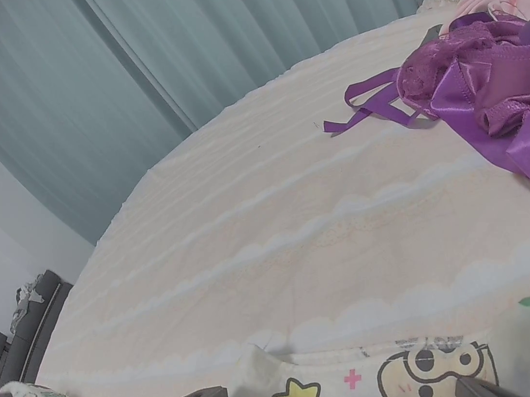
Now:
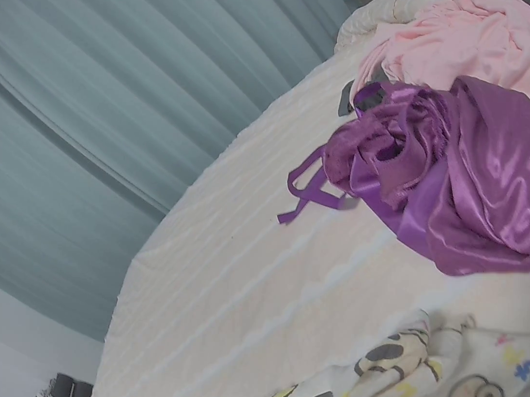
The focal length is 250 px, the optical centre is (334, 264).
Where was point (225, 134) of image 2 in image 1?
[278, 67]
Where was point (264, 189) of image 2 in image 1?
[310, 106]
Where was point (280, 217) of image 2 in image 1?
[327, 125]
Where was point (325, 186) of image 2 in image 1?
[395, 102]
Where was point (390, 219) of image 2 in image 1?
[483, 145]
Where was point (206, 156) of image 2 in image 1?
[252, 84]
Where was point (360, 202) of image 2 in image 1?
[440, 124]
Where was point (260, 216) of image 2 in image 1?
[300, 128]
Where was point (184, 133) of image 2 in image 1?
[236, 55]
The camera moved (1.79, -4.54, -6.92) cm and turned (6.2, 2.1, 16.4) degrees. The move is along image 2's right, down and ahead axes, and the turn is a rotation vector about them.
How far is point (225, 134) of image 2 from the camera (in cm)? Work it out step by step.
Match in image 1: (278, 67)
Lens distortion: too large to triangulate
Depth: about 117.7 cm
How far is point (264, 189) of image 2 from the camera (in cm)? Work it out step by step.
Match in image 1: (310, 106)
Lens distortion: too large to triangulate
Depth: about 43.3 cm
